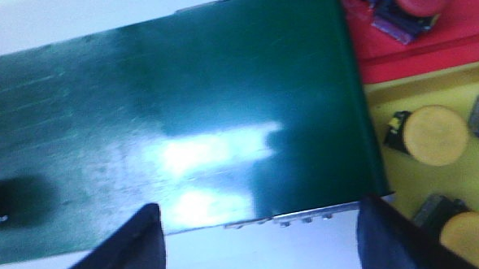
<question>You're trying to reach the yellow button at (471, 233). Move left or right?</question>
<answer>right</answer>
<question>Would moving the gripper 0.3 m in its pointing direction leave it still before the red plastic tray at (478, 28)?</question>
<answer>No.</answer>
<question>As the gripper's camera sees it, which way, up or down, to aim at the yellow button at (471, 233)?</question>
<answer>down</answer>
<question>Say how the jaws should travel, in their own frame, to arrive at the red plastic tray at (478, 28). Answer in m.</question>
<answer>0.171 to the right / 0.028 up / 0.227 forward</answer>
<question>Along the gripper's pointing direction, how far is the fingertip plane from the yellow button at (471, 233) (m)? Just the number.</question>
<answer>0.104</answer>
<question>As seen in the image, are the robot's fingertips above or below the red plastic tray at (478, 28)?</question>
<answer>Below.</answer>
